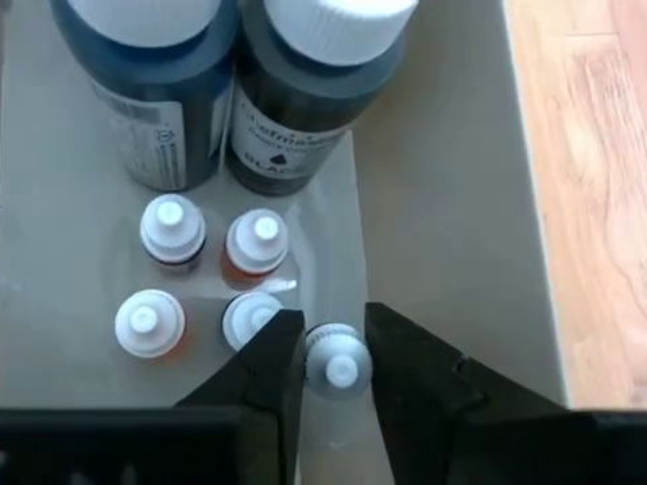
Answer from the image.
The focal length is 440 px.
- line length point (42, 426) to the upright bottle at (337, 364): 0.060m
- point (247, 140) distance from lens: 0.115m
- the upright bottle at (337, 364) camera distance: 0.087m
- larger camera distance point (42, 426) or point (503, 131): point (503, 131)
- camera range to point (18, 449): 0.033m
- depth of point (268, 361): 0.072m
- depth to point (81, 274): 0.136m
